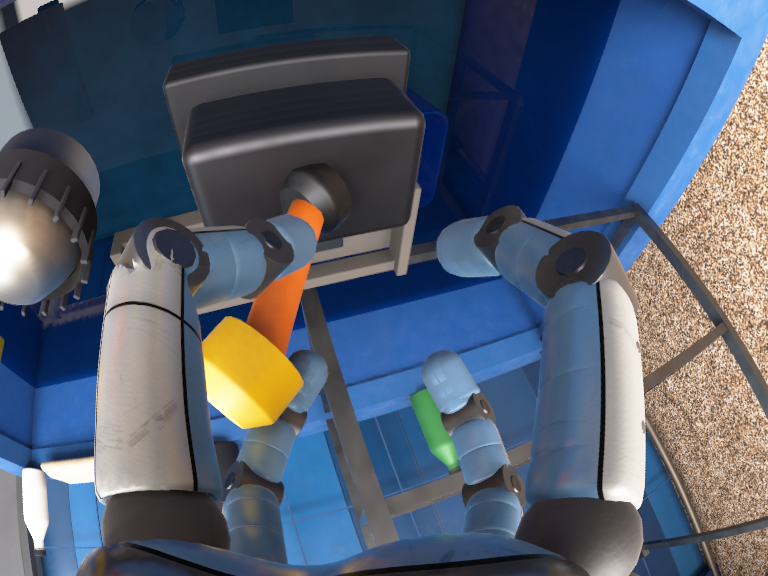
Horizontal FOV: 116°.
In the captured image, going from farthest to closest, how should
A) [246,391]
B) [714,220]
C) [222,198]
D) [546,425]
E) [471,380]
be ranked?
1. [714,220]
2. [222,198]
3. [471,380]
4. [246,391]
5. [546,425]

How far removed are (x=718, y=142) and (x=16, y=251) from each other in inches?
62.13

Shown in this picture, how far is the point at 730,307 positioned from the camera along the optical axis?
3.122 feet

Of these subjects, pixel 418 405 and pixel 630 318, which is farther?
pixel 418 405

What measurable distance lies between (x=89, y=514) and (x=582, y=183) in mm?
2025

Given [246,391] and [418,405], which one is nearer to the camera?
[246,391]

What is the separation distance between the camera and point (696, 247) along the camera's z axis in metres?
1.062

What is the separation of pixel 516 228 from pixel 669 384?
173.7cm

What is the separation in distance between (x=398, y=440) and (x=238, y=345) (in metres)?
1.397

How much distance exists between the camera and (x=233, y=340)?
0.114 m

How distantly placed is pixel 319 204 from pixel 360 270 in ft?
0.761

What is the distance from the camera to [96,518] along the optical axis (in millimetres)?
1021

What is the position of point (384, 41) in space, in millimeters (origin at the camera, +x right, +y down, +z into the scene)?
(0, -151, 199)

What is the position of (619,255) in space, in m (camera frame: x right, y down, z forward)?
(0.480, -0.066, 0.671)

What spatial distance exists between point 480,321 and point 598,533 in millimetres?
1007

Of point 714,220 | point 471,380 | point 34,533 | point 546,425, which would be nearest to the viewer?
point 546,425

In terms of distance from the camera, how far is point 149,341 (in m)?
0.050

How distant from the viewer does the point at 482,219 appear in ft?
0.349

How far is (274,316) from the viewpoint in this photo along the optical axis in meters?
0.133

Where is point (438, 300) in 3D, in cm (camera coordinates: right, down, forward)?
(15.1, 3.5, 104.4)

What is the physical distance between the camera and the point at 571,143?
0.728 meters

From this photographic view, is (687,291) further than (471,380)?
Yes

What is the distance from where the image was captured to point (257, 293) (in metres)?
0.101
